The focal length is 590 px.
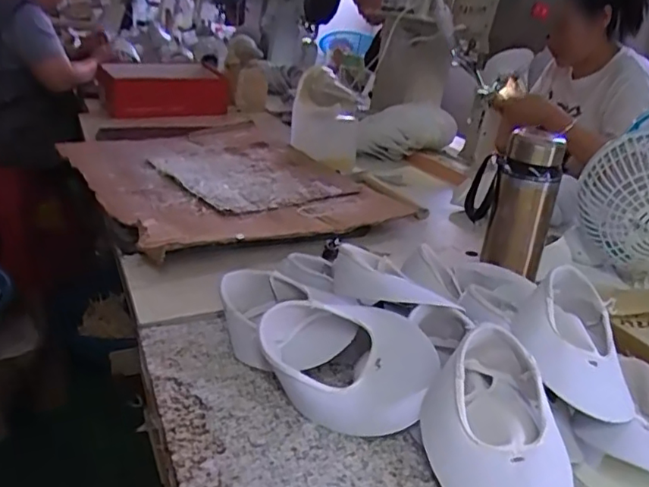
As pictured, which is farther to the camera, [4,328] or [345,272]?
[4,328]

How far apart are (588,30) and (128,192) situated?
3.807ft

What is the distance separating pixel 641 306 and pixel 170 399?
0.615 m

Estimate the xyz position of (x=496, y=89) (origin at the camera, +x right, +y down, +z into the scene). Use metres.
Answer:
(0.411, -0.367, 1.393)

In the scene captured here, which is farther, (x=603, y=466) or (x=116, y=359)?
(x=116, y=359)

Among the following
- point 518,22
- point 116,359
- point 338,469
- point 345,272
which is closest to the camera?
point 338,469

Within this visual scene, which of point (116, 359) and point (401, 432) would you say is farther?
point (116, 359)

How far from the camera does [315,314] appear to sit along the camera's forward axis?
0.558 metres

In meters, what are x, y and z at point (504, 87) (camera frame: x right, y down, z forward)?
(0.434, -0.375, 1.409)

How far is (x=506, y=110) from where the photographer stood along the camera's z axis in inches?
53.85

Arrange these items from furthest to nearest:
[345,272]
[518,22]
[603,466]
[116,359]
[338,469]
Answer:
[116,359] > [518,22] > [345,272] > [603,466] > [338,469]

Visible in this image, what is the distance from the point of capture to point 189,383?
21.88 inches

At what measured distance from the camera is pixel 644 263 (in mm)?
813

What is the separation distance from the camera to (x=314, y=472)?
0.461 meters

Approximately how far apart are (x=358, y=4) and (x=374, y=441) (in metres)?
2.225

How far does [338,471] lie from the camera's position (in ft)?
1.521

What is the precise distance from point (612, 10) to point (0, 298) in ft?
5.807

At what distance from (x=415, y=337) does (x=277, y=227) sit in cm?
38.1

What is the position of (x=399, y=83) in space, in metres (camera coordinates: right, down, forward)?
(0.214, -0.451, 1.666)

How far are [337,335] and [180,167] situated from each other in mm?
642

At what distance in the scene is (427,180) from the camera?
1.269 m

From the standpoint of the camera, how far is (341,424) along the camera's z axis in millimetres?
509

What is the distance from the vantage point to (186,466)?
45.8cm
